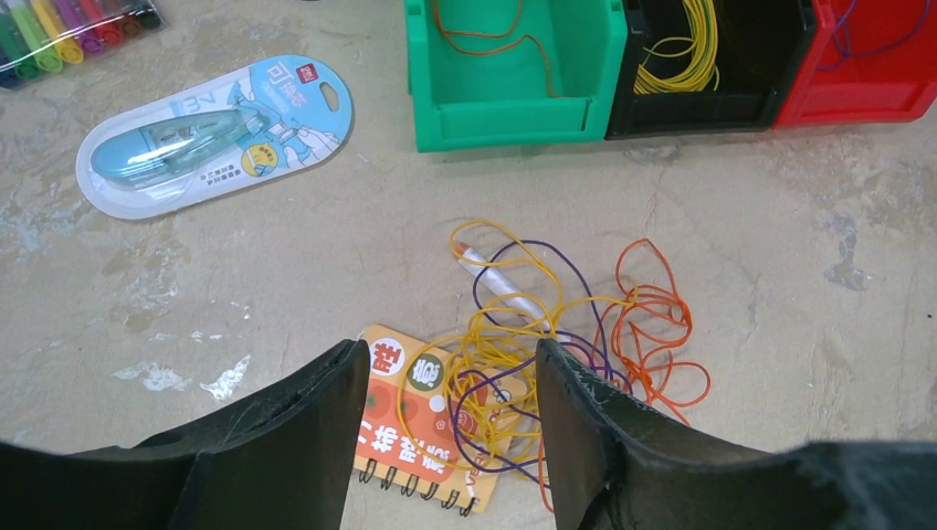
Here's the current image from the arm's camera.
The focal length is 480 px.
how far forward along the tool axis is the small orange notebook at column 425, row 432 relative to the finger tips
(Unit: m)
0.034 metres.
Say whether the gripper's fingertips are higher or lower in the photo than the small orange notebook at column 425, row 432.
Higher.
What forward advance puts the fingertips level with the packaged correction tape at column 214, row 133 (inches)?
6.7 inches.
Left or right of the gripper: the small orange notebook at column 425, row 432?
Left.
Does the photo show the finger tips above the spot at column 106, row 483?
Yes.
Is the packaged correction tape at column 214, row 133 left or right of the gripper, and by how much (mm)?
Left by 149 millimetres.
